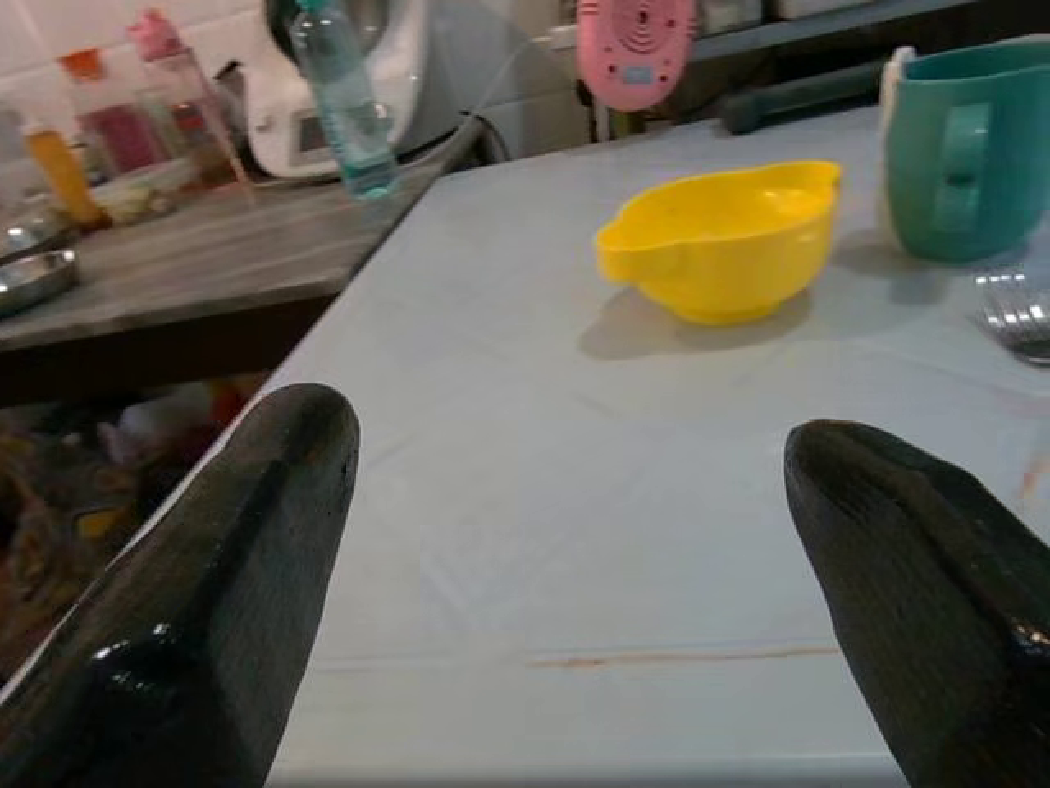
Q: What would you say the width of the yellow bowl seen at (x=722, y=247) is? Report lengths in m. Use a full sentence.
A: The real width of the yellow bowl seen at (x=722, y=247) is roughly 0.107 m.
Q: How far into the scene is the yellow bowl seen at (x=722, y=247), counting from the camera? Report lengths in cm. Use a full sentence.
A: Relative to the camera, the yellow bowl seen at (x=722, y=247) sits at a depth of 29.0 cm.
